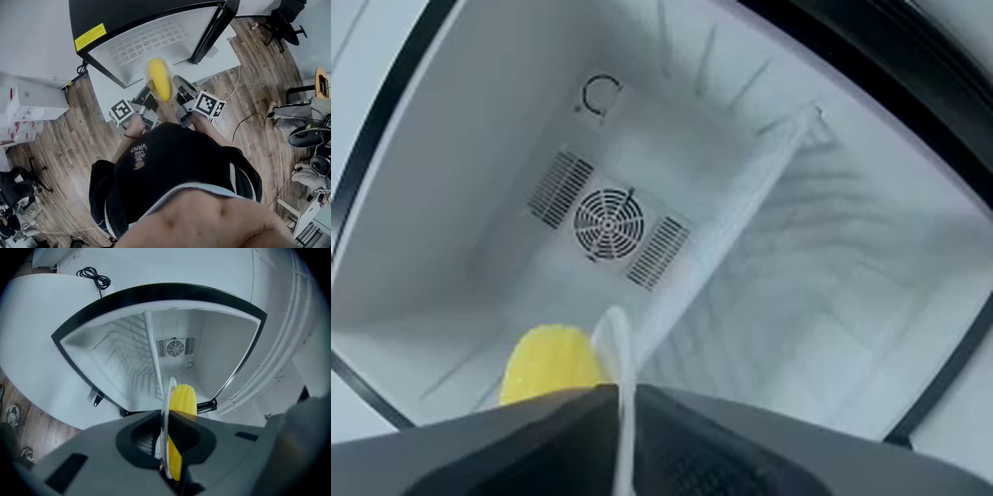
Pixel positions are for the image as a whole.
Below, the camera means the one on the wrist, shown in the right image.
For the round fan grille at column 613, row 220, the width is 8.0 cm.
From where the picture was taken, the round fan grille at column 613, row 220 is about 40.9 cm away.
